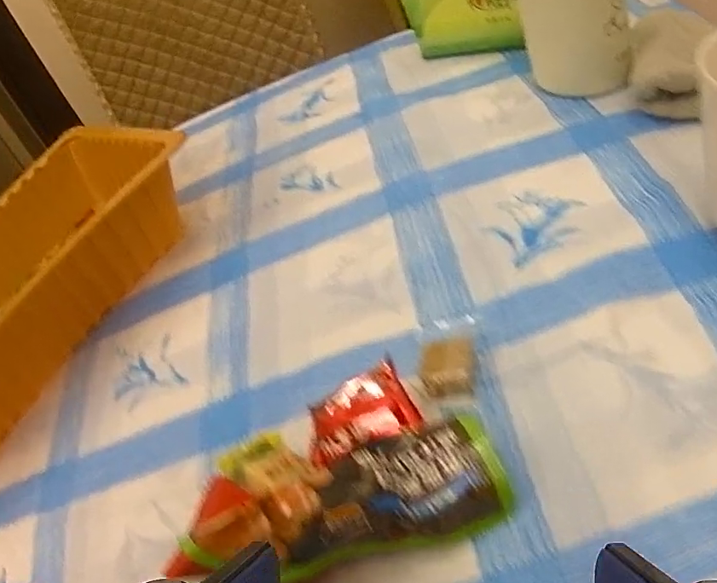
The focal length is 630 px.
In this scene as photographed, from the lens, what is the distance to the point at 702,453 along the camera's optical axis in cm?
19.2

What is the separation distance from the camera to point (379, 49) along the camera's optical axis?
0.531 meters

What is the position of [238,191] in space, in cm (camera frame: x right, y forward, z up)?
(-8.4, 44.0, 7.1)

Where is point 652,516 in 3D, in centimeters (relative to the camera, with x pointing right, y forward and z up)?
(9.6, 18.4, -7.2)

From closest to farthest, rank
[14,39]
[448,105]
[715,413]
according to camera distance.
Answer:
[715,413]
[448,105]
[14,39]

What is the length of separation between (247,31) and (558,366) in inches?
40.15

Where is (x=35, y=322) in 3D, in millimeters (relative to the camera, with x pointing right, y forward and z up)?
(-195, 350, -11)

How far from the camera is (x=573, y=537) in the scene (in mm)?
191

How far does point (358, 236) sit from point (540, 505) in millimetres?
188

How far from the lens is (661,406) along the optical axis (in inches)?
8.31

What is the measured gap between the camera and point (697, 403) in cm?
20.6

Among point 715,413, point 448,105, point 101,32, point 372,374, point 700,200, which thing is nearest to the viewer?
point 715,413

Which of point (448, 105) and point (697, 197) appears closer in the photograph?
point (697, 197)

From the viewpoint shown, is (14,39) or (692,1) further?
(14,39)

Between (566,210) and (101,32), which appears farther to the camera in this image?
(101,32)

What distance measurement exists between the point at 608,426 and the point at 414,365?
0.286 feet

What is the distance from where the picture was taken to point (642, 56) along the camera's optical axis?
341 millimetres

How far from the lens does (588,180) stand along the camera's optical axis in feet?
1.032

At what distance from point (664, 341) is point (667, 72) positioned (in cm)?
17.5

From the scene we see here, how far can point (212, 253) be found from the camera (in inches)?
15.58

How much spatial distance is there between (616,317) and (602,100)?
0.180 m

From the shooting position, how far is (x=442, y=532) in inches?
7.97

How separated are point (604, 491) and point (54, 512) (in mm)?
268
